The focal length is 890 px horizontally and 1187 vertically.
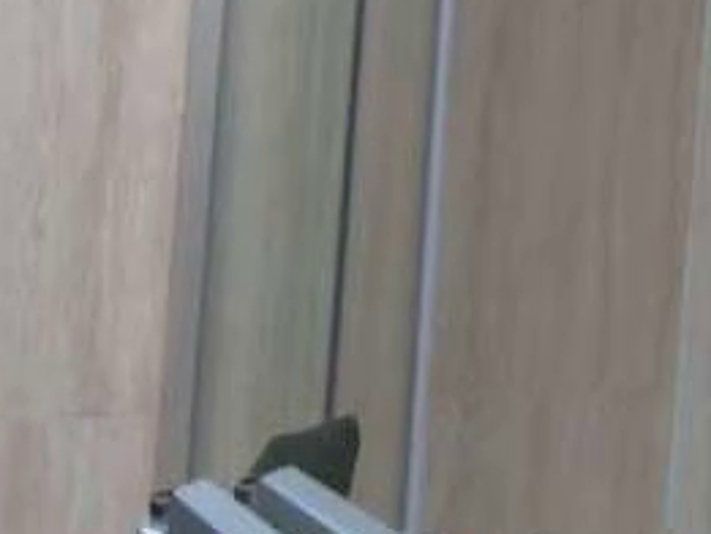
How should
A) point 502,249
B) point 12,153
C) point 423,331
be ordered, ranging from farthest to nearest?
point 502,249 > point 12,153 > point 423,331

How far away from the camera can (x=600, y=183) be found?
1362 millimetres

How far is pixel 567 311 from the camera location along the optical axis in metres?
1.358

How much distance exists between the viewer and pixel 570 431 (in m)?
1.382

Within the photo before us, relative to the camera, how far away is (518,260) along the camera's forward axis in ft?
4.307

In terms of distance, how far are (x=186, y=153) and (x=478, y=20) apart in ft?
1.320

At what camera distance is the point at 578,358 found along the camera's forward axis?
1374mm

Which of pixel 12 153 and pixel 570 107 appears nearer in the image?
pixel 12 153

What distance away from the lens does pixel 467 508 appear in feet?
4.295

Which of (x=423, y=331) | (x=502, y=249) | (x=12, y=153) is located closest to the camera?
(x=423, y=331)

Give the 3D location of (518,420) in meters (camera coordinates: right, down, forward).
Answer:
(0.247, 0.172, 1.339)

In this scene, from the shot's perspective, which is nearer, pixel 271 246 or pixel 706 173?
pixel 271 246

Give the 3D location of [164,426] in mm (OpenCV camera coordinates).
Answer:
(-208, 132, 1090)

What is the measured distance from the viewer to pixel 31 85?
101.7 cm

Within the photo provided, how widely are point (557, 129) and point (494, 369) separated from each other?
0.285 meters

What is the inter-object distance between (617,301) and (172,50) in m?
0.740

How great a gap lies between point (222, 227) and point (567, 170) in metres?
0.541

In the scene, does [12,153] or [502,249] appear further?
[502,249]

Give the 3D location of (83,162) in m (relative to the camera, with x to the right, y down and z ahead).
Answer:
(-0.290, -0.090, 1.044)

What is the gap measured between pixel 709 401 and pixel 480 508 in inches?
15.49

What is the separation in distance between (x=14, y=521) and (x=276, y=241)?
353 millimetres

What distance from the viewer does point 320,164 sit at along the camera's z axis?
45.47 inches

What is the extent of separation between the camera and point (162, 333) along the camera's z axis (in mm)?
1095
